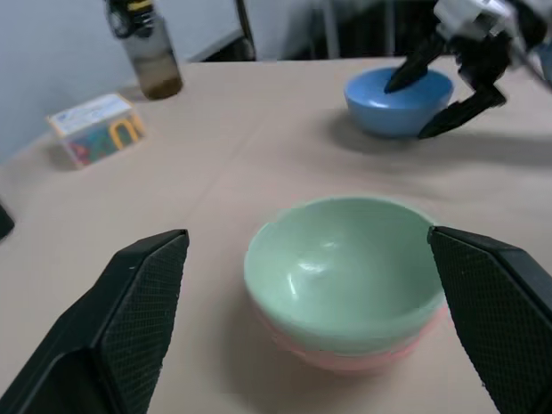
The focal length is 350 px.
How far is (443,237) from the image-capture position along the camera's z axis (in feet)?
0.30

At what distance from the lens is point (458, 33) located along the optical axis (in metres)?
0.31

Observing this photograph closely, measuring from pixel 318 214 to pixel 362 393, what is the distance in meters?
0.13

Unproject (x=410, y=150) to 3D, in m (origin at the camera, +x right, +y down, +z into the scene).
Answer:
(0.154, -0.065, 0.401)

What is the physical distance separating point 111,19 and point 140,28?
4.5 centimetres

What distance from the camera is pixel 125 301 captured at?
2.51 inches

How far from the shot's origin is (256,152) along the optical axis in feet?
1.49

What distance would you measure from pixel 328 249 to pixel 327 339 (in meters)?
0.11

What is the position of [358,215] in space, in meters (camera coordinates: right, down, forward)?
(0.064, 0.006, 0.274)

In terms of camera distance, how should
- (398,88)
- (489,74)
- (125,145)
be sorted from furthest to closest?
(125,145) → (398,88) → (489,74)

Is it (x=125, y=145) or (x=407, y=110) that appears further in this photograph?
(x=125, y=145)

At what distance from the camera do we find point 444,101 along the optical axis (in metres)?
0.37

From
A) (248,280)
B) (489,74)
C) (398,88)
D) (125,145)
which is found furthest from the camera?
(125,145)

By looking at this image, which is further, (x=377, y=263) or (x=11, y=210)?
(x=11, y=210)

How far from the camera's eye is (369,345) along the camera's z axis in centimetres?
18.4

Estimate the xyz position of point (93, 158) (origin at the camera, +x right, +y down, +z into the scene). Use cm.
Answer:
(-27.1, -7.2, 52.4)

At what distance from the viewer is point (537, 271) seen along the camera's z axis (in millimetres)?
69

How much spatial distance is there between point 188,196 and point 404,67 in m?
0.28

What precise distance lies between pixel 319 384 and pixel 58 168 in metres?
0.50

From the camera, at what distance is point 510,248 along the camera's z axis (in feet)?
0.24

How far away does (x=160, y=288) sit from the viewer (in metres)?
0.08

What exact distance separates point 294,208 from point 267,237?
0.107 feet

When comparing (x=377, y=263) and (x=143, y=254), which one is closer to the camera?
(x=143, y=254)
